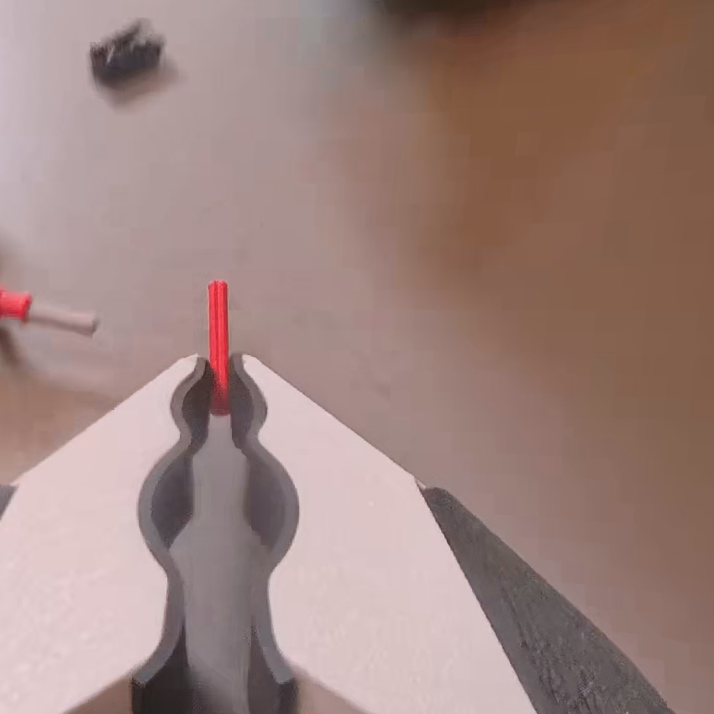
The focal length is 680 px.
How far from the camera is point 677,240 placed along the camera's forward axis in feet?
0.754

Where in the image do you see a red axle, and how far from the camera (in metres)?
[217,317], 0.152 metres

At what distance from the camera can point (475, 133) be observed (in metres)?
0.226

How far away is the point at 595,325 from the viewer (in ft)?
0.684

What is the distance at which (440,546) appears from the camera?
88 millimetres

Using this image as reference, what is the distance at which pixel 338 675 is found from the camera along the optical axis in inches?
2.67

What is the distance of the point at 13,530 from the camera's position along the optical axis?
0.079m
